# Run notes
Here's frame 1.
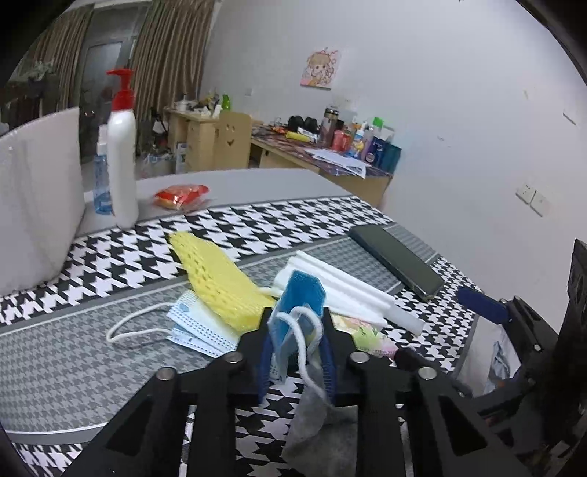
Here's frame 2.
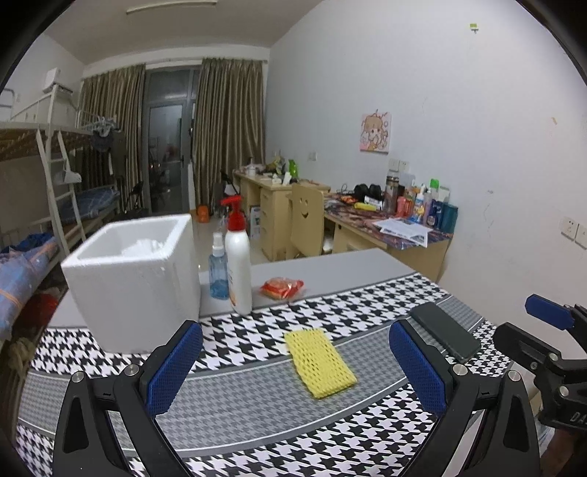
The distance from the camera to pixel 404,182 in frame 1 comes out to 39.5 inches.
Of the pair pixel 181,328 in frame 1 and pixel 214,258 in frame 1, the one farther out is pixel 214,258 in frame 1.
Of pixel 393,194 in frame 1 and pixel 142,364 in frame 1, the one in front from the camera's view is pixel 142,364 in frame 1.
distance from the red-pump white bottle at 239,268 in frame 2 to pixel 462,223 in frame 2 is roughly 45.2 inches
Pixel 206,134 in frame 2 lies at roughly 119.2 inches from the camera.
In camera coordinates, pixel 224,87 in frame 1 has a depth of 80.0 inches.
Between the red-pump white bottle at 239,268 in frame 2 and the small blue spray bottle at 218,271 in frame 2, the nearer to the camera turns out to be the red-pump white bottle.
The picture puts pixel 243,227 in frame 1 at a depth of 11.4 inches.
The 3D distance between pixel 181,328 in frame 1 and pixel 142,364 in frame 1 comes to 1.8 inches.
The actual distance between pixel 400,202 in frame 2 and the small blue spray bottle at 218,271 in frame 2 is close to 41.7 inches.
